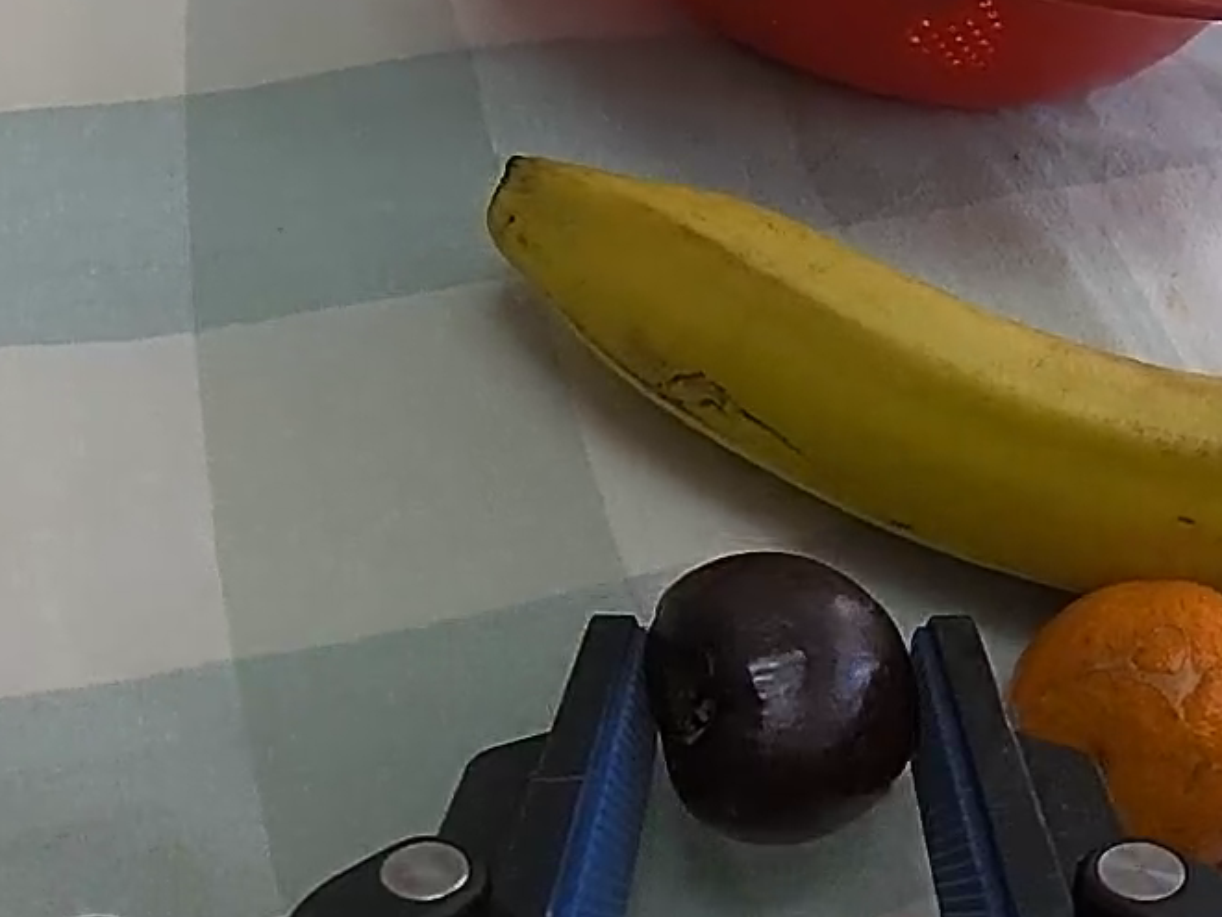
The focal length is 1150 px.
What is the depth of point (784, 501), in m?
0.17
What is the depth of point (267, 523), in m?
0.14
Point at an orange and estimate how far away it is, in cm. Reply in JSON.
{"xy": [1167, 684], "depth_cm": 12.8}
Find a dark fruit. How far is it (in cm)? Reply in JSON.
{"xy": [776, 677], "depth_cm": 10.8}
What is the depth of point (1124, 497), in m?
0.15
